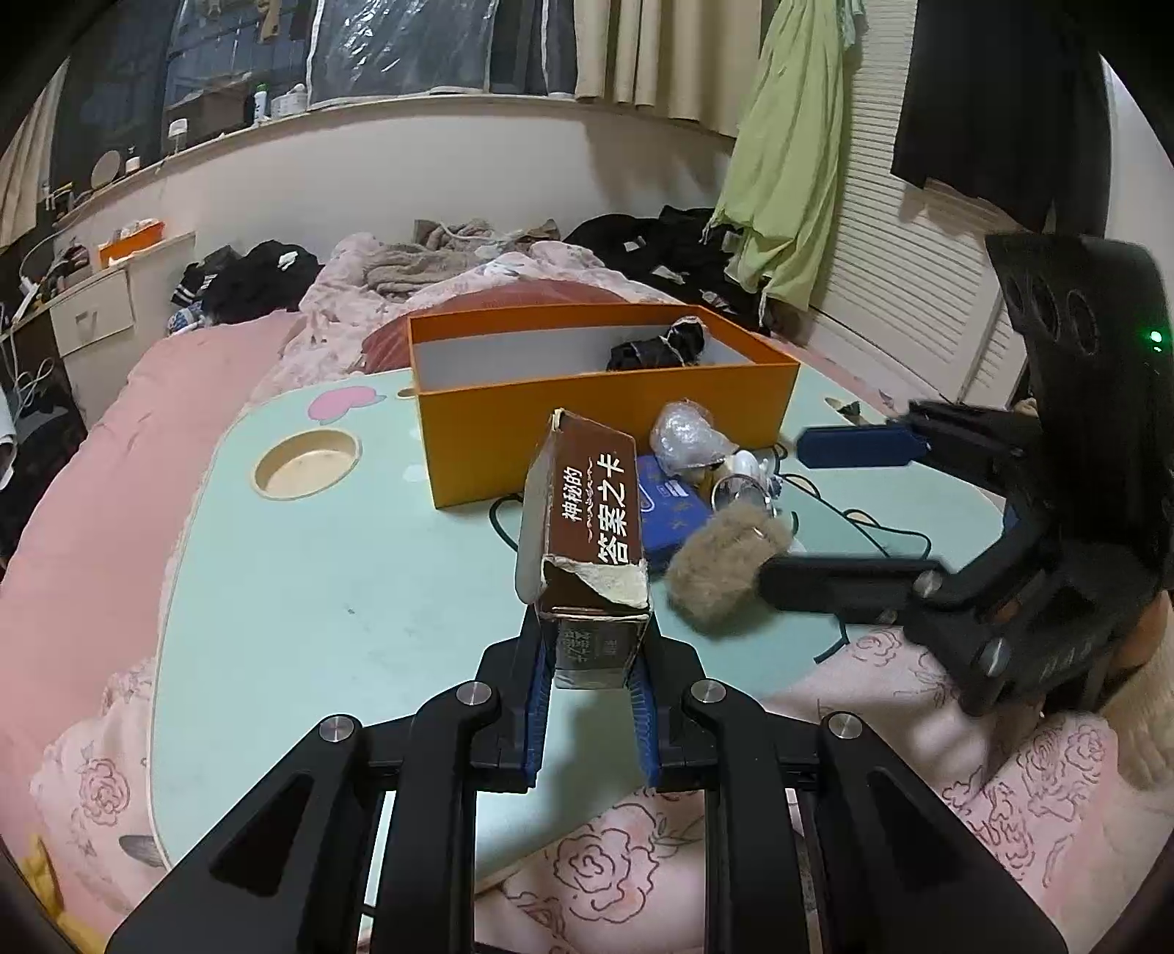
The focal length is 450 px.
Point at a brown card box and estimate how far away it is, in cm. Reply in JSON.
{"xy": [580, 551], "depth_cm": 9.0}
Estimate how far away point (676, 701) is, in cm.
7.6
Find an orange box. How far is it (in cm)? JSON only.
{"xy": [483, 445], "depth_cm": 21.2}
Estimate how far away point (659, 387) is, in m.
0.23
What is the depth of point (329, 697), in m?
0.14
